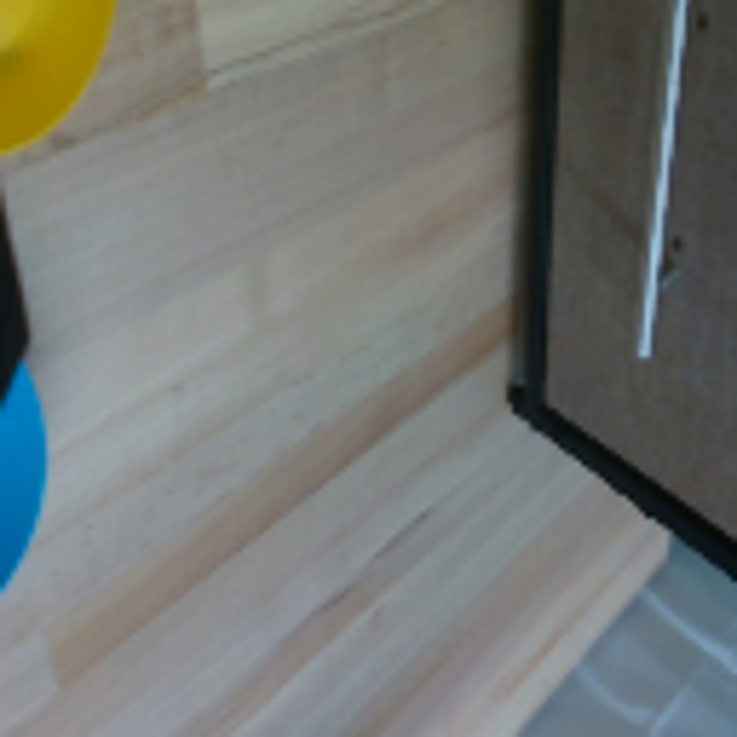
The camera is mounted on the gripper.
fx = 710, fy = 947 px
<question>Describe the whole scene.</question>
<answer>A pale wooden surface made of joined strips fills most of the view, with rounded yellow and blue objects and something black partly visible at the left edge. On the right is a dark grey-brown panel with a black border and a long, thin, pale metallic bar. A patch of blue-grey surface with lighter curved lines shows in the lower right corner.</answer>
<question>What's the depth to the point at x=365, y=561? Answer in a sentence.</question>
<answer>That's 59.2 centimetres.</answer>
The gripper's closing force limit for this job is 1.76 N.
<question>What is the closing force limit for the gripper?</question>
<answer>1.76 N</answer>
<question>How far away does the silver bar handle seen at x=665, y=175 sit from the point where this was shot? Tell me briefly.</question>
<answer>50.1 centimetres, roughly.</answer>
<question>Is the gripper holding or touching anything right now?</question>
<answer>The gripper doesn't appear to be holding or touching anything that can be seen here.</answer>
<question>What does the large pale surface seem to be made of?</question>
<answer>It seems to be made of wood, with strips of visible grain.</answer>
